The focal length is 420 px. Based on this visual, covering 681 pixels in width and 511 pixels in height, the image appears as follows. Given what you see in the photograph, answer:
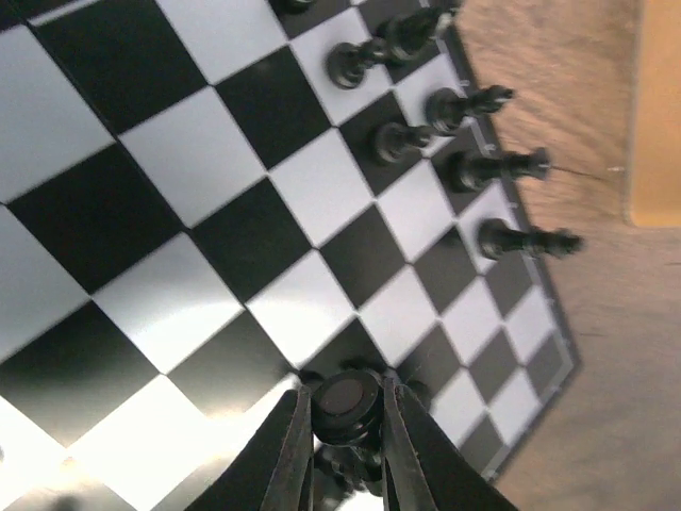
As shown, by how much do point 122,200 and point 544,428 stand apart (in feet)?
0.91

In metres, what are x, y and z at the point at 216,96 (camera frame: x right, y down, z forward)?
(-0.040, -0.051, 0.130)

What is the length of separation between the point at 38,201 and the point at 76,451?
0.07 meters

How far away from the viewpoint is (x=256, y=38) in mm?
134

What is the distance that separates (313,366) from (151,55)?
0.12 m

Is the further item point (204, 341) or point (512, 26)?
point (512, 26)

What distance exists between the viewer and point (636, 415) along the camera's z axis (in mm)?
338

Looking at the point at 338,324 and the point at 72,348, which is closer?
the point at 72,348

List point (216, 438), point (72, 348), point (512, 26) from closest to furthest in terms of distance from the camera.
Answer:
point (72, 348)
point (216, 438)
point (512, 26)

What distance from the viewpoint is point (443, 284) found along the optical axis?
187mm

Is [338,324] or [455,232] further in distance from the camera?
[455,232]

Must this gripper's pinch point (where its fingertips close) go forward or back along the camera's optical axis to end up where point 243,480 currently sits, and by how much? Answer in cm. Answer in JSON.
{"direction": "back", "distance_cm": 3.9}

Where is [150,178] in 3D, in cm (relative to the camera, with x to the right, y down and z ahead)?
(-5.7, -2.4, 12.2)

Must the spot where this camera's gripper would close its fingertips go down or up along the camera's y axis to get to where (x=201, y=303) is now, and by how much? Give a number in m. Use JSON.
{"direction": "up", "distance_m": 0.020}

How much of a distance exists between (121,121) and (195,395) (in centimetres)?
8.7

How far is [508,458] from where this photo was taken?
8.95 inches

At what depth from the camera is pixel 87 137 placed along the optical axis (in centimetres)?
11.3

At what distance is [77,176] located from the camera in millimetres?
113

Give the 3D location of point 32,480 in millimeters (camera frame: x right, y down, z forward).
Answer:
(-87, 61, 114)

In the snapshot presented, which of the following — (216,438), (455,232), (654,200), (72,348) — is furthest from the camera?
(654,200)

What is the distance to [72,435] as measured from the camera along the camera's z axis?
118 mm

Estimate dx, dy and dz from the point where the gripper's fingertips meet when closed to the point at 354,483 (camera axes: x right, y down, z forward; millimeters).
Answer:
(3, 50, 61)

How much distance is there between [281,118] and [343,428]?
102mm

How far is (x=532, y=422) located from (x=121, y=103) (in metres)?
0.25

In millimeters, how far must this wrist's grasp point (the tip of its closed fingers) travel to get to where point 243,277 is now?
63

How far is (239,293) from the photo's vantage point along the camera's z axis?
14.0 centimetres

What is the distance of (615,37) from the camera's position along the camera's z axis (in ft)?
0.88
